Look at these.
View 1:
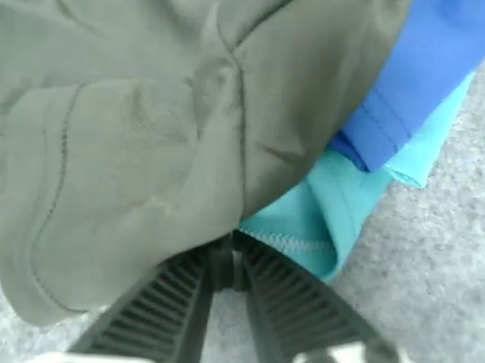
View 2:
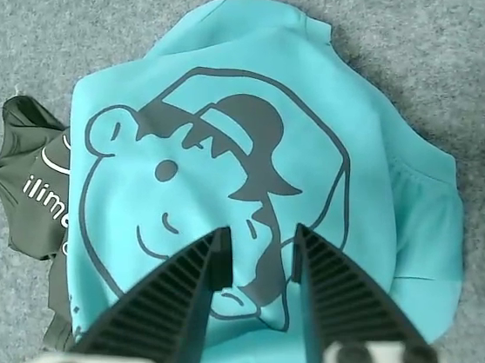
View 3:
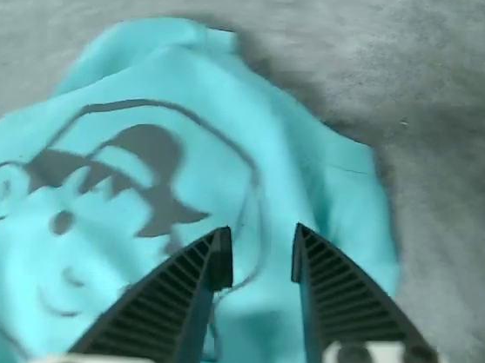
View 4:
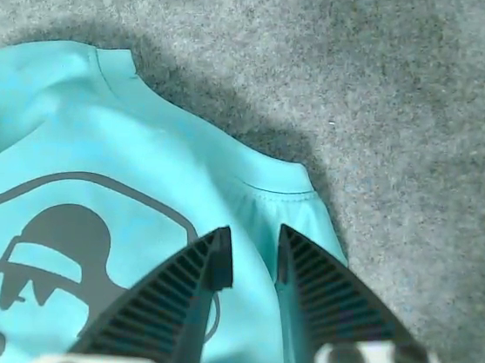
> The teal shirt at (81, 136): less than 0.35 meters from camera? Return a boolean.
true
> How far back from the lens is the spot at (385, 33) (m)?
0.222 meters
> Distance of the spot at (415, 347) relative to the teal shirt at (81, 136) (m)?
0.158 meters
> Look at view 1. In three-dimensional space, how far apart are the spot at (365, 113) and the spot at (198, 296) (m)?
0.082 meters
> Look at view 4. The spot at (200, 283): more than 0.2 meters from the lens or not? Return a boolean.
false
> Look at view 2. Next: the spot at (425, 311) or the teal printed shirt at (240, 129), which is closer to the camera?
the teal printed shirt at (240, 129)
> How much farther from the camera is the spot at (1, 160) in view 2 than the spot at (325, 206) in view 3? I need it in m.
0.125 meters
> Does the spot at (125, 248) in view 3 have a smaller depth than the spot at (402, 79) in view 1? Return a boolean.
false
